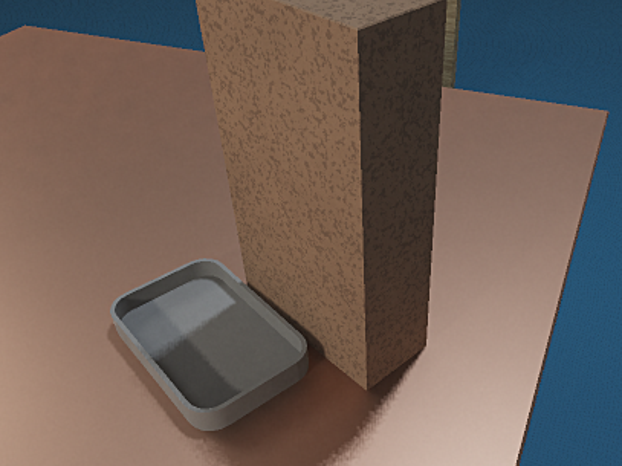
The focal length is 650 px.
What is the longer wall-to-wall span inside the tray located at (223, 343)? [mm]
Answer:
145 mm
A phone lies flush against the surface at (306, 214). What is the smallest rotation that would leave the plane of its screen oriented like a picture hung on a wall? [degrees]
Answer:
0°
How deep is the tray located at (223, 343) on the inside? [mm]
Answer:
16 mm
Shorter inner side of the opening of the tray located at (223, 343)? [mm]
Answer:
91 mm
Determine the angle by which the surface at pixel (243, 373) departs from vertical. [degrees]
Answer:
90°
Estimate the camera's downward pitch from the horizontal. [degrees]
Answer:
36°
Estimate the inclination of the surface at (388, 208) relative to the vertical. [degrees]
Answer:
0°
